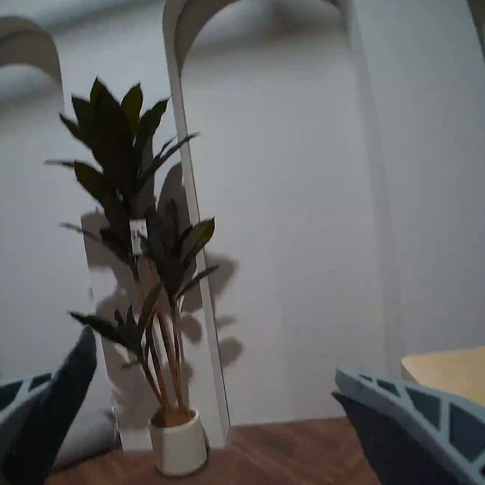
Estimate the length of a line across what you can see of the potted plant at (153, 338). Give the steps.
Real size: about 143.1 cm
Endpoints: (115, 99), (175, 475)
Size in pixels = sqrt((175 - 115)^2 + (475 - 99)^2) = 381 px
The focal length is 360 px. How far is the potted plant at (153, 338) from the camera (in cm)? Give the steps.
Depth = focal length * real size / size in pixels = 360 * 143.1 / 381 = 135.2 cm
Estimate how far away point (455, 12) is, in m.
1.237
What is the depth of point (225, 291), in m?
1.709
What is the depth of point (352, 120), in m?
1.529
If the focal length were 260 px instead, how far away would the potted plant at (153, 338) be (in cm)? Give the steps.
Depth = focal length * real size / size in pixels = 260 * 143.1 / 381 = 97.7 cm
